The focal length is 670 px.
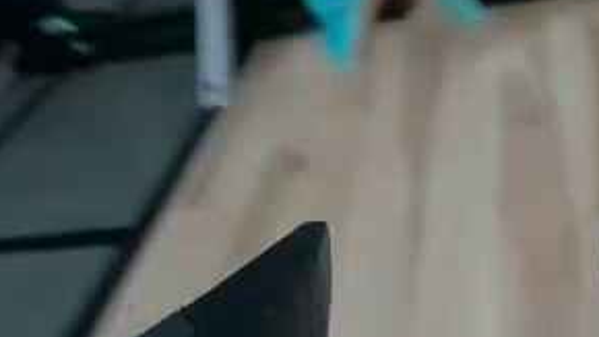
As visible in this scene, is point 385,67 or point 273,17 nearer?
point 385,67

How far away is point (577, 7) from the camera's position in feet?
1.784

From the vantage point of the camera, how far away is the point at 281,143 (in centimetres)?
51.9

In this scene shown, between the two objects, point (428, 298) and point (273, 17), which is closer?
point (428, 298)

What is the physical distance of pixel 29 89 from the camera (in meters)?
3.404

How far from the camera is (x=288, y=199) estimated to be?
463 mm

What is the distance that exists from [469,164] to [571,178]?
0.222 feet

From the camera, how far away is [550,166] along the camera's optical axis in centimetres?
39.9

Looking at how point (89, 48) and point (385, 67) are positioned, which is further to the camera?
point (89, 48)

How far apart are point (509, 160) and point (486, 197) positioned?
0.036 meters

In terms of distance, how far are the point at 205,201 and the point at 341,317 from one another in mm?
165

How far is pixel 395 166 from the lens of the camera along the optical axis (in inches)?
17.75

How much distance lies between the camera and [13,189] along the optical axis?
267.0 centimetres

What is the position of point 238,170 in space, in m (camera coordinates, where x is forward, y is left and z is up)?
(0.510, 0.042, -0.001)

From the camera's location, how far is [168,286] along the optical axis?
0.431 meters

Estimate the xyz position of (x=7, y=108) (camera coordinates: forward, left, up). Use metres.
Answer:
(3.325, 1.301, 0.277)

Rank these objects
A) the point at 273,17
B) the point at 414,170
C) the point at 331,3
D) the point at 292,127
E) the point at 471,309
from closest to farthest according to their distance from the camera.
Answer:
the point at 331,3
the point at 471,309
the point at 414,170
the point at 292,127
the point at 273,17

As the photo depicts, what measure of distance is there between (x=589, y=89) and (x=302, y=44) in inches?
11.37

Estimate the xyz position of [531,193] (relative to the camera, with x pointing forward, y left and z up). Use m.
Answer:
(0.387, -0.139, -0.015)

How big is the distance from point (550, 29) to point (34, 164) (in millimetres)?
2545

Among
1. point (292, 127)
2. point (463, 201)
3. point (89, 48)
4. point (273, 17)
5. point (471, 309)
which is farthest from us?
point (89, 48)

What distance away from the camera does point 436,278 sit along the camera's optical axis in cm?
36.3

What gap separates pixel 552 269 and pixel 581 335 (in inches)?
1.74
